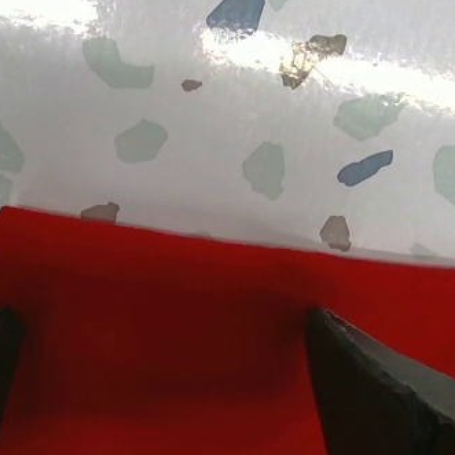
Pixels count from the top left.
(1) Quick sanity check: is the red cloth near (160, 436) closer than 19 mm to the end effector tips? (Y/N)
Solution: N
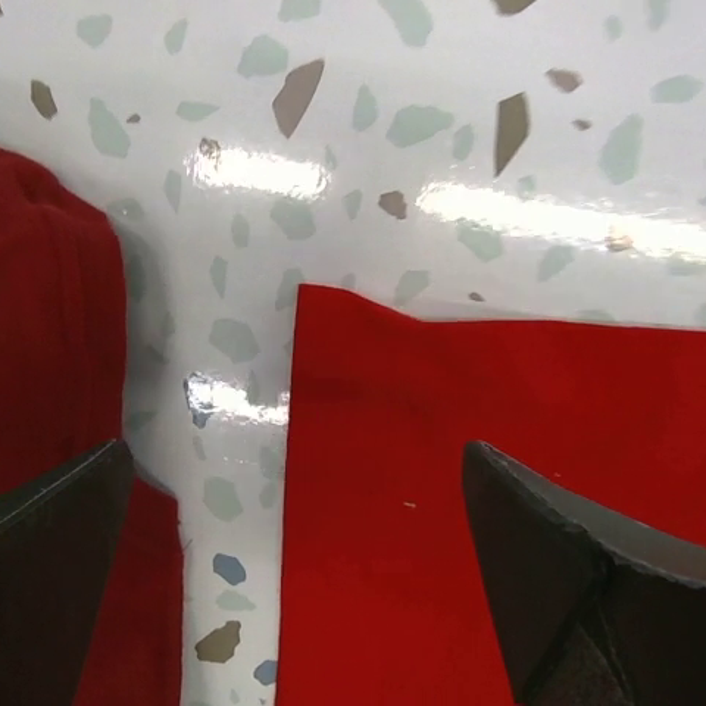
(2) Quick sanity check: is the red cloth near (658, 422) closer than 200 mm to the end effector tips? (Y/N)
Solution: Y
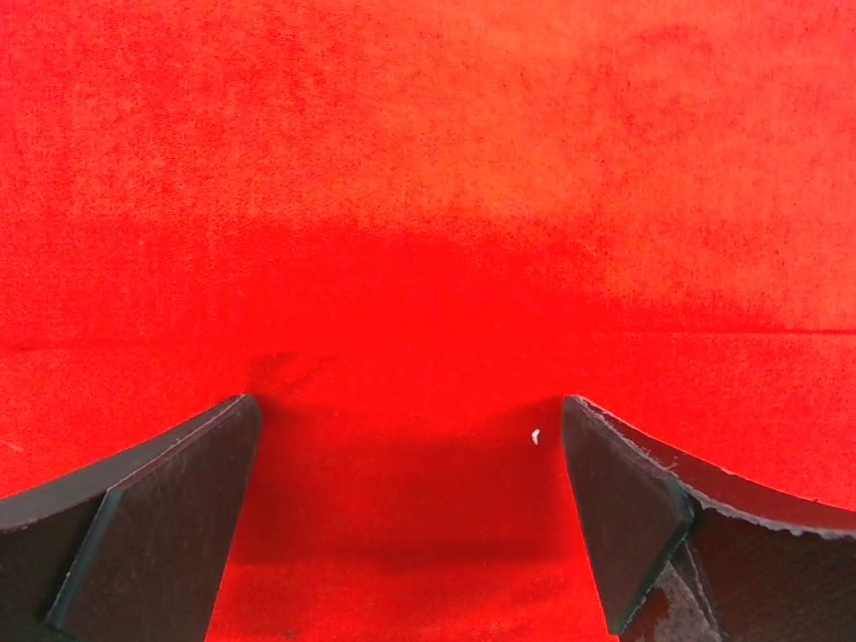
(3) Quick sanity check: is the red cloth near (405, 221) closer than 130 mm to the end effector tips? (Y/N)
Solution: Y
